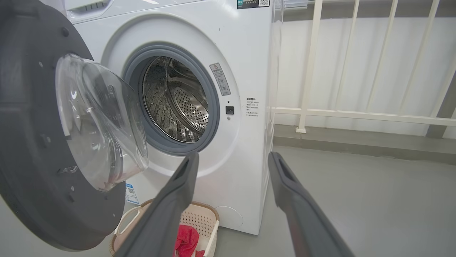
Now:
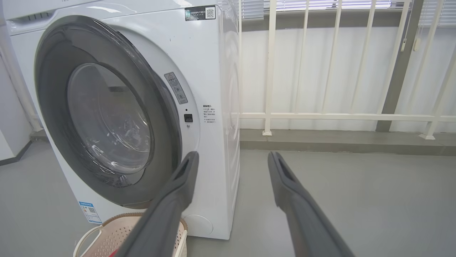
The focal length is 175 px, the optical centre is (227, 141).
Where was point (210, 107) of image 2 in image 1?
[254, 100]
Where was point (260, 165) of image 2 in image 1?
[292, 163]
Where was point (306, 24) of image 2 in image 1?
[356, 13]
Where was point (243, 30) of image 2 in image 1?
[285, 19]
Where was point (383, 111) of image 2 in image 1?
[438, 114]
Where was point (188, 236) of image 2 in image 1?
[219, 226]
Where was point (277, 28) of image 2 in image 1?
[322, 17]
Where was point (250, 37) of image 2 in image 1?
[291, 27]
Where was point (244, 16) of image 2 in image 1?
[286, 5]
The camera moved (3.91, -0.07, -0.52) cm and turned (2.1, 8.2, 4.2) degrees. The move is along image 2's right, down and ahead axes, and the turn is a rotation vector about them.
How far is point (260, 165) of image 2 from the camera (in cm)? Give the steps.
Match in image 1: (292, 163)
Lens distortion: small
With the camera's turn undone = (292, 163) rotated by (-2.1, -8.2, -4.2) degrees = (267, 165)
Shift in x = 267 - 260 = 7 px, too small to triangulate
Estimated depth ~ 114.8 cm
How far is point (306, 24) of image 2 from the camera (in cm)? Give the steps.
Match in image 1: (356, 13)
Lens distortion: too large to triangulate
Estimated depth ~ 114.1 cm
